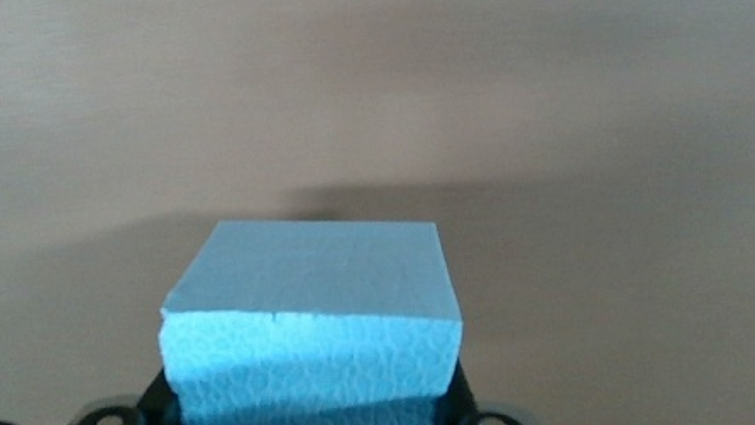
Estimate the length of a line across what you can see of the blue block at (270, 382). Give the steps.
True span: about 5.1 cm
Edge pixels: (170, 382), (449, 382)
Span in the image = 449 - 170 = 279 px
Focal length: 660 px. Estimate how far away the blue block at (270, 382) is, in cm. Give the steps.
Depth = focal length * true span / span in the image = 660 * 5.1 / 279 = 12.1 cm
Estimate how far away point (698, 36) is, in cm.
23.0
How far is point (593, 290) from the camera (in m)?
0.240
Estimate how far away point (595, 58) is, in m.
0.228
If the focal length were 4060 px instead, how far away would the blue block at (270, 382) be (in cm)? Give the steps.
Depth = focal length * true span / span in the image = 4060 * 5.1 / 279 = 74.2 cm
